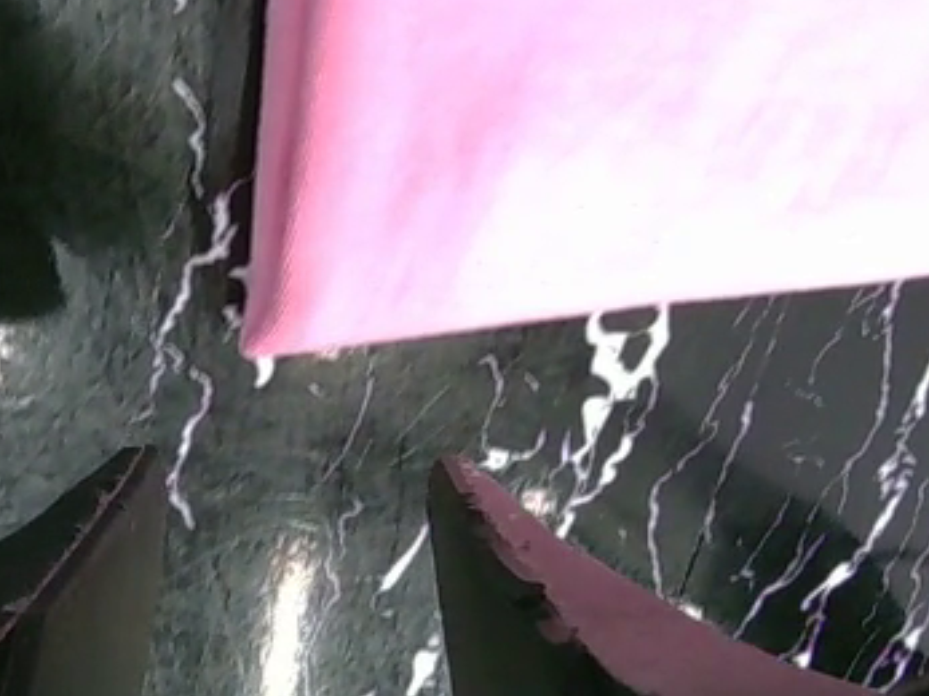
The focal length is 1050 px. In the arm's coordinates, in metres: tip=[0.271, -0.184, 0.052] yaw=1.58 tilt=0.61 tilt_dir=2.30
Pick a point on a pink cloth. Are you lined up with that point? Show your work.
Pink cloth: at (670, 1)
Going straight down, the gripper lands at: (183, 358)
Gap right in the picture: about 0.081 m
Gap up in the picture: about 0.058 m
Picture right, in the arm's axes = (cos(yaw), sin(yaw)) = (cos(1.58), sin(1.58)) = (-0.009, 1.000)
Picture up, in the arm's axes = (-sin(yaw), cos(yaw)) = (-1.000, -0.009)
Move = gap right * picture right + gap up * picture up = 0.081 * (-0.009, 1.000) + 0.058 * (-1.000, -0.009) = (-0.059, 0.080) m
New position = tip + move = (0.271, -0.184) + (-0.059, 0.080) = (0.212, -0.104) m
Length of the move = sqrt((-0.059)^2 + 0.080^2) = 0.099 m
Lined up (within 0.02 m)? 0.099 >= 0.02, so no
